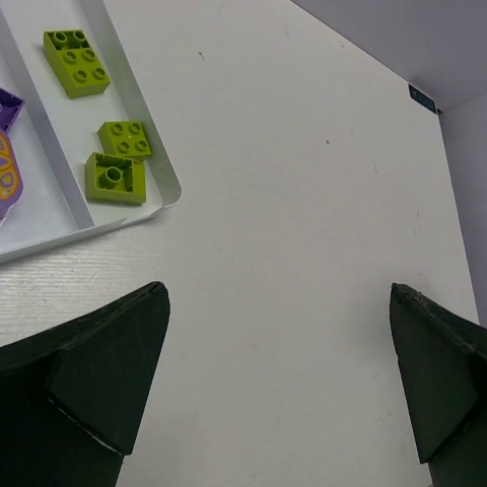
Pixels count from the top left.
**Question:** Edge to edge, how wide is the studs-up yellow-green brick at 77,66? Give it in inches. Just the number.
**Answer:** 1.5

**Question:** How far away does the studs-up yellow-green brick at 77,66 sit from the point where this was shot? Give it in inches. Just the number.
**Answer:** 12.7

